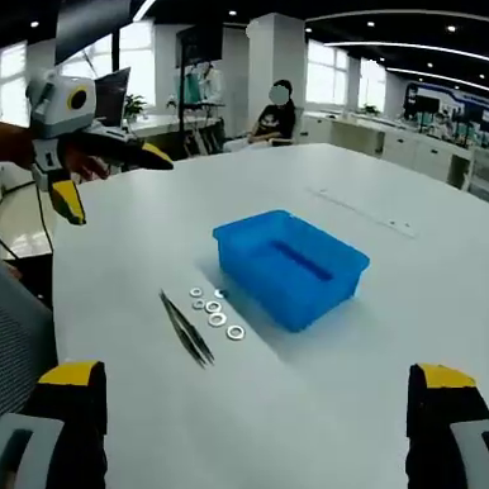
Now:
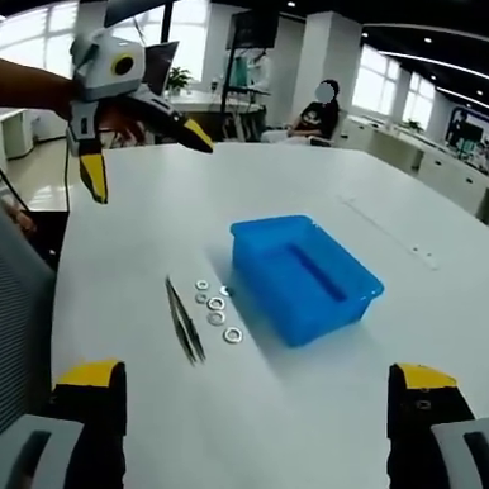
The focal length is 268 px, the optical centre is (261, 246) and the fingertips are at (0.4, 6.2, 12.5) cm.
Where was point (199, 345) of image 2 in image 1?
[205, 348]
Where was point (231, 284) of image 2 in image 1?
[223, 286]
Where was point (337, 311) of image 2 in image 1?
[330, 291]
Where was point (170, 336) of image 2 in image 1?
[175, 345]
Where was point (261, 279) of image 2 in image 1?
[251, 275]
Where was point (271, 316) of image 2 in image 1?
[268, 308]
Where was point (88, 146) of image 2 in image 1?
[56, 176]
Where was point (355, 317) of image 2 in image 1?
[348, 293]
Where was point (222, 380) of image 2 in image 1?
[231, 376]
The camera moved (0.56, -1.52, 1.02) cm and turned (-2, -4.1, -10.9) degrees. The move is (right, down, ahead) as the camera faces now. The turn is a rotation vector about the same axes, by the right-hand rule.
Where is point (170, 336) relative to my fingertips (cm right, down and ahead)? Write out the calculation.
Same point in image 1: (175, 345)
Lens distortion: large, but it mostly cancels out here
Without the rotation = (175, 345) rotated by (2, 4.1, 10.9) degrees = (181, 317)
Shift in y = 317 - 336 = -19 px
Pixels from centre = 317 - 246 = 71 px
Depth = (focal length * move down - pixels from centre * move ahead) / shift = (268 * (-1.52) - 71 * 1.02) / (-19) = (-407.36 - 72.42) / (-19) = -479.78 / (-19) = 25.3 cm
Right of the camera ~ -9.3 cm
Down from the camera ~ 9.1 cm
From the fingertips = (right, down, depth) - fingertips = (-9.3, 9.1, 25.3) - (0.4, 6.2, 12.5) = (-9.7, 2.9, 12.8) cm
Between the fingers? no
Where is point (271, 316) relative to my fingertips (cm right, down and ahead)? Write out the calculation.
Same point in image 1: (268, 308)
Lens distortion: small
Without the rotation = (268, 308) rotated by (2, 4.1, 10.9) degrees = (276, 300)
Shift in y = 300 - 316 = -16 px
Pixels from centre = 300 - 246 = 54 px
Depth = (focal length * move down - pixels from centre * move ahead) / shift = (268 * (-1.52) - 54 * 1.02) / (-16) = (-407.36 - 55.08) / (-16) = -462.44 / (-16) = 28.9 cm
Right of the camera = (x - centre x) * depth / focal length = (271 - 261) * 28.9 / 268 = 1.1 cm
Down from the camera = (y - centre y) * depth / focal length = (316 - 246) * 28.9 / 268 = 7.5 cm
From the fingertips = (right, down, depth) - fingertips = (1.1, 7.5, 28.9) - (0.4, 6.2, 12.5) = (0.7, 1.3, 16.4) cm
Between the fingers? no
